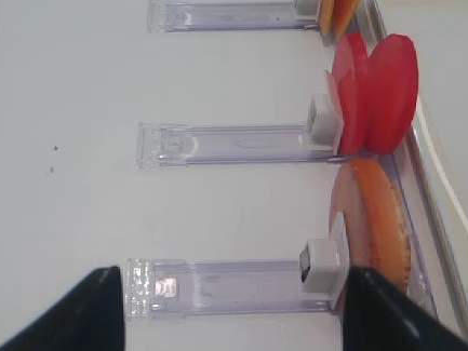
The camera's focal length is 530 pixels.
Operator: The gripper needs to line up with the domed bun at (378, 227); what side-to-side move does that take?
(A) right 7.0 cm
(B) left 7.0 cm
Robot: A
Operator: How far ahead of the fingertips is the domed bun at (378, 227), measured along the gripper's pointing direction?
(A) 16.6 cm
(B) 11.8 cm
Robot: B
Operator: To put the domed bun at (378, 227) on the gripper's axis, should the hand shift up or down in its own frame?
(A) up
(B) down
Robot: B
